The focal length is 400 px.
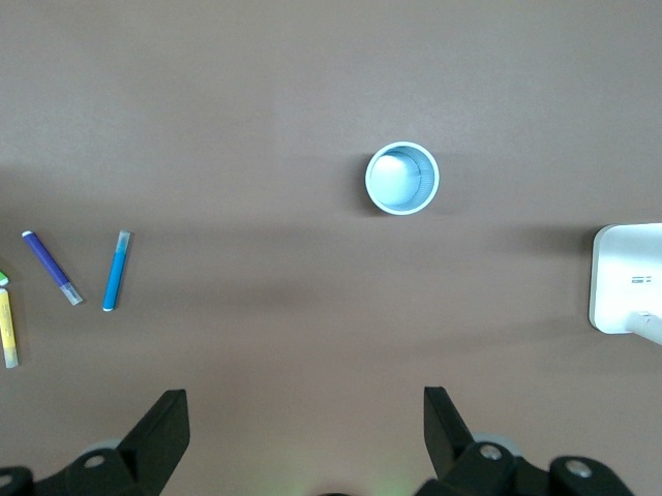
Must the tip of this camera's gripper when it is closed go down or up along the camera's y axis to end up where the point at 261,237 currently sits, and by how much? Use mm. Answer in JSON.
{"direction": "up", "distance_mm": 79}

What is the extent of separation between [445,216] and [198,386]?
0.48 meters

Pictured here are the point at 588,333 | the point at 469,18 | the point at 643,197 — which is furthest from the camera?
the point at 588,333

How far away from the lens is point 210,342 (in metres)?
0.64

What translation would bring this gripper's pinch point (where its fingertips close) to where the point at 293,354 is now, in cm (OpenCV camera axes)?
(-5.4, 11.0, 47.9)

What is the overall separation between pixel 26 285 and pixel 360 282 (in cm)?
52.8

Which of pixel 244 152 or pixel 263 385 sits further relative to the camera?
pixel 263 385

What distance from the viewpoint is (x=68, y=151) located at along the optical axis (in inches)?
23.10

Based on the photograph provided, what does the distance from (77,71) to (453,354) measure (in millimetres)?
704

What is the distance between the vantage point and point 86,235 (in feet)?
2.00

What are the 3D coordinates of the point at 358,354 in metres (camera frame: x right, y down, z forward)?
(0.040, 0.169, 0.641)

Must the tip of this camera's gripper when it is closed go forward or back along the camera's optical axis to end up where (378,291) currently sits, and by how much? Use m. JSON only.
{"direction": "forward", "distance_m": 0.457}

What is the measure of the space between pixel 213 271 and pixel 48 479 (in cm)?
52.6

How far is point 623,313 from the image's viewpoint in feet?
1.98

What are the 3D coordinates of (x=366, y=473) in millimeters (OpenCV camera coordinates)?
(57, 386, 684)

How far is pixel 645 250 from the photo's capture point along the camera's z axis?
58.6 centimetres

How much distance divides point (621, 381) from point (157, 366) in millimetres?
754

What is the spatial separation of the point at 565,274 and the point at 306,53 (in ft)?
1.66

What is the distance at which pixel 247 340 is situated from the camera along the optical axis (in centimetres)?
64.0

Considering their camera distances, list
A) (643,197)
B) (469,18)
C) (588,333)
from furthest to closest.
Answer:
1. (588,333)
2. (643,197)
3. (469,18)

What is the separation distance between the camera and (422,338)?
63.4 centimetres

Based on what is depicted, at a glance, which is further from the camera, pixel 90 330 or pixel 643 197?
pixel 90 330

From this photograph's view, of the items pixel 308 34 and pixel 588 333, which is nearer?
pixel 308 34

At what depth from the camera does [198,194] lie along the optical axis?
596 mm

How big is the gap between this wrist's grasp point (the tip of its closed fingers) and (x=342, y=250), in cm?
45.0

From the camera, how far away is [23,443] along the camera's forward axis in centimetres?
68.2

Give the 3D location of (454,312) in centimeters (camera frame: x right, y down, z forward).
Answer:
(18.9, 9.8, 62.5)
